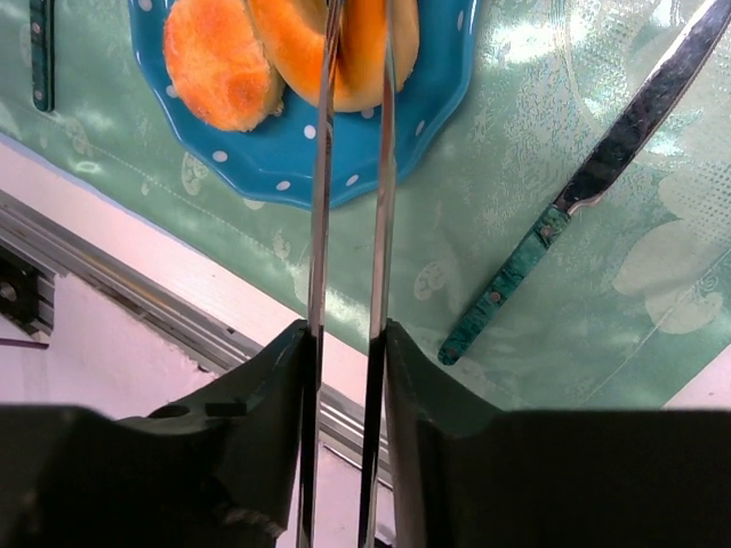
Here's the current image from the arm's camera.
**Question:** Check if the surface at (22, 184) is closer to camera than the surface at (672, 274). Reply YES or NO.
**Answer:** NO.

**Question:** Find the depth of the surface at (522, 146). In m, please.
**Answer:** 0.216 m.

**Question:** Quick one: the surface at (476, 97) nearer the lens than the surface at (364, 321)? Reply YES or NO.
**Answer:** YES.

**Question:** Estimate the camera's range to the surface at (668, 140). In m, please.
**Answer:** 0.194 m.

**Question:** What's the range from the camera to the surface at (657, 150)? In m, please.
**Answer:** 0.197 m.

